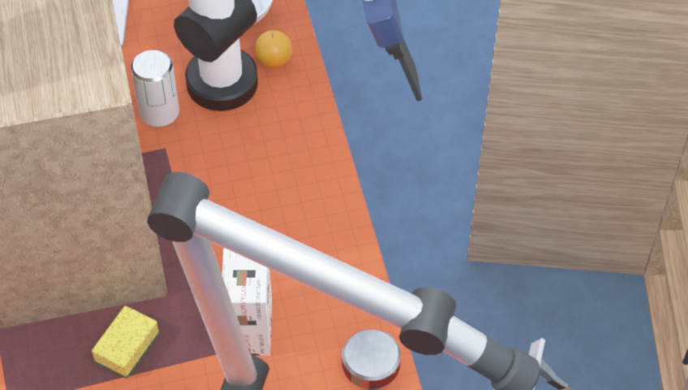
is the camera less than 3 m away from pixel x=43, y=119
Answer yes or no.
Yes

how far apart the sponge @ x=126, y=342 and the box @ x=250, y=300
0.22 m

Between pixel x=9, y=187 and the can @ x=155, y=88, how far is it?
0.45 m

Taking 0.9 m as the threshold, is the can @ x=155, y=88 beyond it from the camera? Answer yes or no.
Yes

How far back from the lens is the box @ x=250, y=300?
1.97 m

